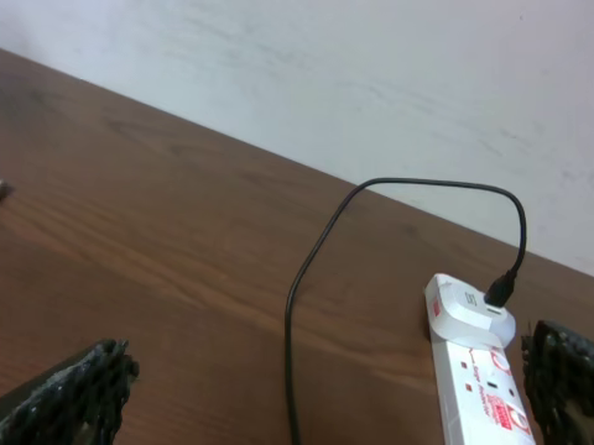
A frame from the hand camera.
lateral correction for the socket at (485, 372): Right.
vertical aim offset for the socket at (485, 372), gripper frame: Down 17.5 cm.
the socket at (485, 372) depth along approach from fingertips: 17.2 cm.
